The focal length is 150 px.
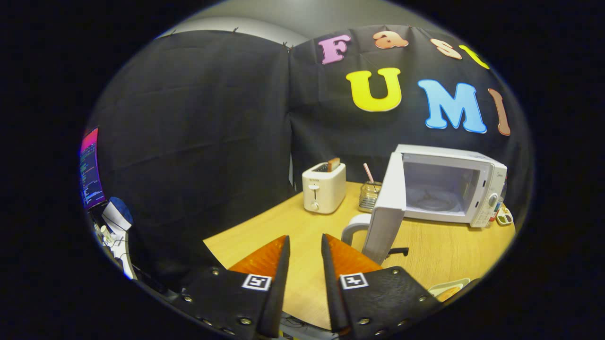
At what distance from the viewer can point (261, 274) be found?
0.238ft

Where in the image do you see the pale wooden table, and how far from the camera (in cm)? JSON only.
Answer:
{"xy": [302, 222], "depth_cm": 49.1}

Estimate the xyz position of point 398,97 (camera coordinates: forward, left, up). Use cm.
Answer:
(57.6, -45.8, 45.2)

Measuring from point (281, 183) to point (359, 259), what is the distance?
96.7 centimetres

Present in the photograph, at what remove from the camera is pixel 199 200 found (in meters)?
0.629

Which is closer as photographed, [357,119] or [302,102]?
[357,119]

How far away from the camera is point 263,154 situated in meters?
0.892

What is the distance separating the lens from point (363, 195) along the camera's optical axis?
1.747 feet

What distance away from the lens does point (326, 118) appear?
0.864 meters

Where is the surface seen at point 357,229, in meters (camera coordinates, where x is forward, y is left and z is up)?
(0.159, -0.057, -0.069)

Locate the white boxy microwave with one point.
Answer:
(452, 189)

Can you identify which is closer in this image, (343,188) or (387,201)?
(387,201)

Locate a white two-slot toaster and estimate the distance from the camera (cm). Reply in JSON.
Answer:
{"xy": [324, 187], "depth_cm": 49.3}

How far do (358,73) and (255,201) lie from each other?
1071mm

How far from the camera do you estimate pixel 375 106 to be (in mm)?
677

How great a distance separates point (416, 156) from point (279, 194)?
2.863 feet

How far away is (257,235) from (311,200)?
0.743ft

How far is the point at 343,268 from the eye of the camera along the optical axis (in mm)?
79

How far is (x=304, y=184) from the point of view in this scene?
521 mm

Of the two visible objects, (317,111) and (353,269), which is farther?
(317,111)
